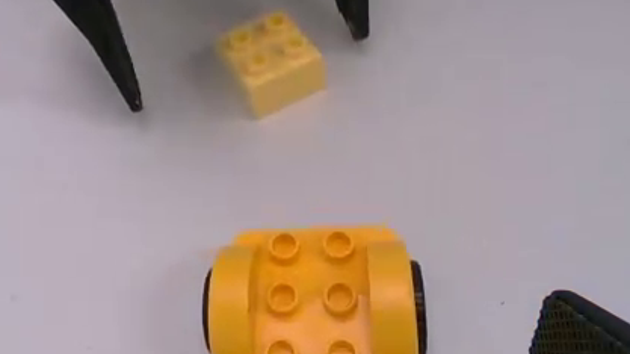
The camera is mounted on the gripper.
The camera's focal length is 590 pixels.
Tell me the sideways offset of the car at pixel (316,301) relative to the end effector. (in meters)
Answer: Centering the tool tip on the car at pixel (316,301) calls for a sideways translation of 0.018 meters to the right.
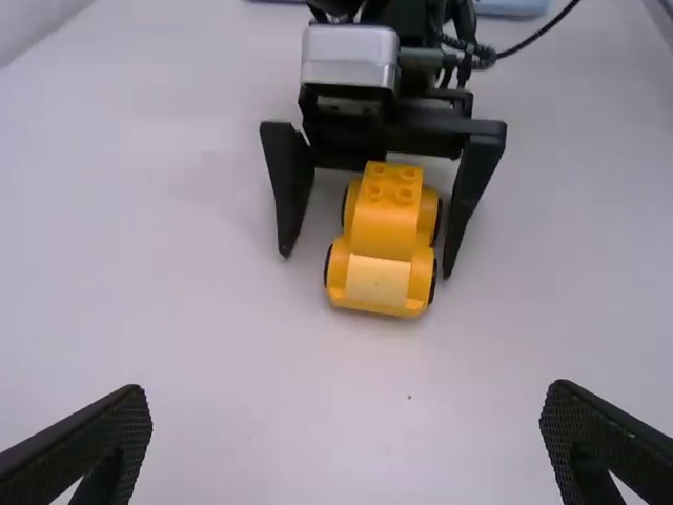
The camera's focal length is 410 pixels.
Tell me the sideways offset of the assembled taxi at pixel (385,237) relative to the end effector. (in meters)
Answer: Centering the tool tip on the assembled taxi at pixel (385,237) calls for a sideways translation of 0.019 meters to the right.
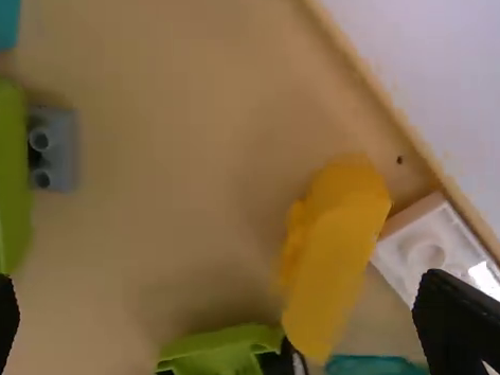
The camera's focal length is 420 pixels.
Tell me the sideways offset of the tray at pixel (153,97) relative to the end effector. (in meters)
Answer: Centering the tool tip on the tray at pixel (153,97) calls for a sideways translation of 0.024 meters to the left.
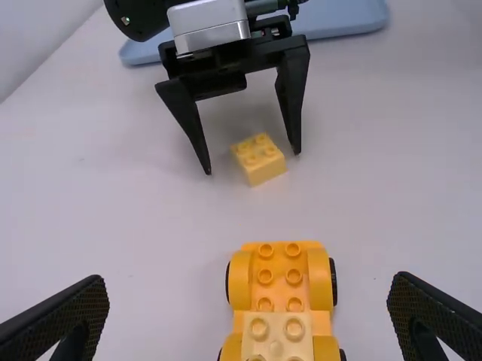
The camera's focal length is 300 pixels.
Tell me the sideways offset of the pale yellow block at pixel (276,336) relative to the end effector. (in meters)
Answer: Centering the tool tip on the pale yellow block at pixel (276,336) calls for a sideways translation of 0.012 meters to the right.
